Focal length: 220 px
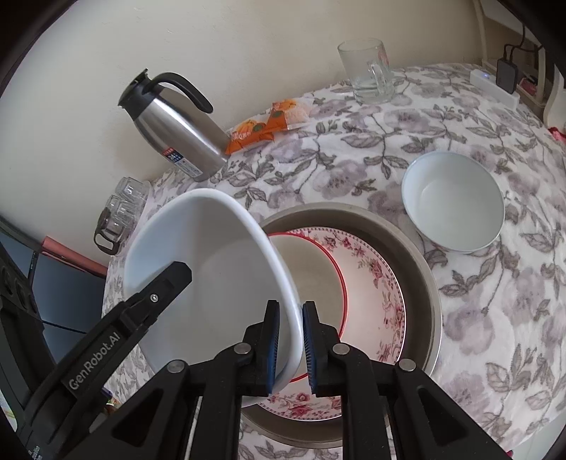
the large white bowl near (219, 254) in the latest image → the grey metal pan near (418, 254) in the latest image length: 151 mm
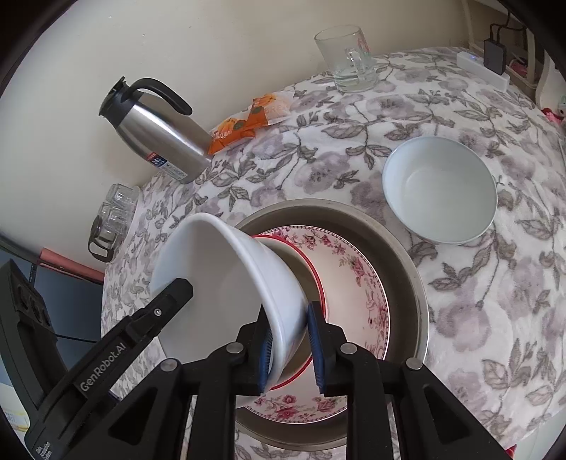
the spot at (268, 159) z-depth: 324 mm
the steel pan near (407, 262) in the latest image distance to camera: 141 mm
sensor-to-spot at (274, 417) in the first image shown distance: 157 mm
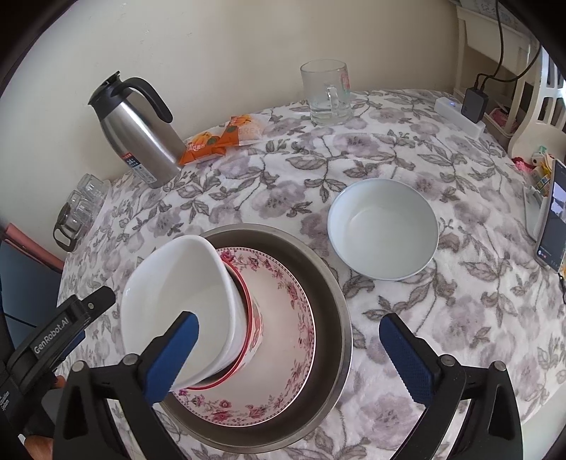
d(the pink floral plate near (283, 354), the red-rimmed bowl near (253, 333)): 58 mm
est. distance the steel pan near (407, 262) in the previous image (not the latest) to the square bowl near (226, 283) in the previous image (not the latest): 133 mm
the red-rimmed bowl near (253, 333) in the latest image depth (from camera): 148 mm
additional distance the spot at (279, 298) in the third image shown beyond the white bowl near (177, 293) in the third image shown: 42 mm
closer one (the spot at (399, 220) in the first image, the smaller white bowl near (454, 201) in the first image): the smaller white bowl near (454, 201) in the first image
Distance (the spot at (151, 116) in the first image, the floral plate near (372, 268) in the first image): 430 mm
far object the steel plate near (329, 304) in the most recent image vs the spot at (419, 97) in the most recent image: the spot at (419, 97) in the most recent image
